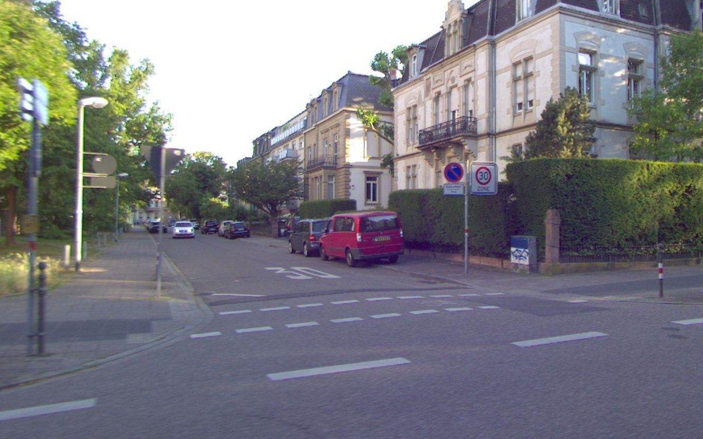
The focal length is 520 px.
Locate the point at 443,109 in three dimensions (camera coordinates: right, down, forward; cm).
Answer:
(539, -617, 2974)

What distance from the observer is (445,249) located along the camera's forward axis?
19325 millimetres

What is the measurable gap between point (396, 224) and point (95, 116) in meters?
16.1

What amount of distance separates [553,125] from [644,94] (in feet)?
22.9

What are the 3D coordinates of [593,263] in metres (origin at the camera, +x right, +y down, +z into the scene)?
(7.11, 1.25, 14.71)

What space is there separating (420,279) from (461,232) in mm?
3344

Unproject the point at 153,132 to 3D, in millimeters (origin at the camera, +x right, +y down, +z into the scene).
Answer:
(-23273, -10063, 64162)

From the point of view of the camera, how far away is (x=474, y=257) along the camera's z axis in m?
17.5

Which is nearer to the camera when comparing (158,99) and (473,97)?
(473,97)

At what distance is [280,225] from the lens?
1835 inches

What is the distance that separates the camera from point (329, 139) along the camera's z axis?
49.1 meters

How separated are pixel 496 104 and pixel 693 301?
18009 mm

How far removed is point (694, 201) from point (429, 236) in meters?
9.22

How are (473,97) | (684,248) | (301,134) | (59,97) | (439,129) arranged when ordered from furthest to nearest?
(301,134) → (439,129) → (473,97) → (684,248) → (59,97)

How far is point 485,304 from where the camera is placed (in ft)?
31.3

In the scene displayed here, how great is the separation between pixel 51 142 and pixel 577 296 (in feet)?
64.7

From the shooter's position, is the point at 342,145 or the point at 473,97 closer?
the point at 473,97

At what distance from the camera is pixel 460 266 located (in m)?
16.5

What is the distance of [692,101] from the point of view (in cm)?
2041

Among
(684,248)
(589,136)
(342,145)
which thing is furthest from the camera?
(342,145)

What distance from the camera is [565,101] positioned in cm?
1746

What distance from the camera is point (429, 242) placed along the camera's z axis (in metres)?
20.3
